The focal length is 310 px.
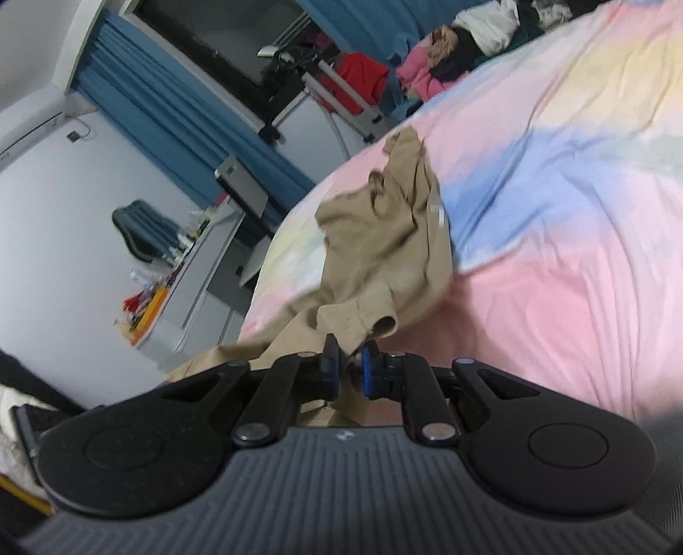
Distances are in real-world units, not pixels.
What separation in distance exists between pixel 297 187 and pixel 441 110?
4.768ft

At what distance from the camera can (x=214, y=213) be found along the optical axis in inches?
72.00

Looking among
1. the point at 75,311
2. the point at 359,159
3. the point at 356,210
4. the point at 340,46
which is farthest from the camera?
the point at 340,46

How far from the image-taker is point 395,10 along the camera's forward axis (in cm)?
122.7

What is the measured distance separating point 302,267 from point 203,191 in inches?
67.62

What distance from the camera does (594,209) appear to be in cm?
25.5

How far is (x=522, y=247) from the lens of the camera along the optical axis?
12.28 inches

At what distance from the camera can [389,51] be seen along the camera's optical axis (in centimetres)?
137.3

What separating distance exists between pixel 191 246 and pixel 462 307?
1687 millimetres

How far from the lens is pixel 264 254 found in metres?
1.76

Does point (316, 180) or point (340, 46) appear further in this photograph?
point (316, 180)

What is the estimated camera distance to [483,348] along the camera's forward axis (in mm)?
282

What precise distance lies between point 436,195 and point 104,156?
211.3 cm

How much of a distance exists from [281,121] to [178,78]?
28.58 inches

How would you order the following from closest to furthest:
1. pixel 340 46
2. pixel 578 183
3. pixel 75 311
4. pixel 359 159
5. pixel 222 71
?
pixel 578 183 → pixel 359 159 → pixel 75 311 → pixel 340 46 → pixel 222 71

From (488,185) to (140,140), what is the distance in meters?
2.19

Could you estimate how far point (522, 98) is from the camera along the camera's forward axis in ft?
1.46

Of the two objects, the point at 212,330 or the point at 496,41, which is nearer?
the point at 496,41

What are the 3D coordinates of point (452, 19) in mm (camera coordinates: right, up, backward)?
(560, 1269, -1231)

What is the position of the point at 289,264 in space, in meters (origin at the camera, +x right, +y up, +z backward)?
(-0.126, -0.005, -0.712)

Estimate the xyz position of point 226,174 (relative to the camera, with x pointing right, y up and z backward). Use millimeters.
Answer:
(-588, 434, -1454)

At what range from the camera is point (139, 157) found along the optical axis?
177.9cm

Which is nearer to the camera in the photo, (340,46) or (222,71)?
(340,46)
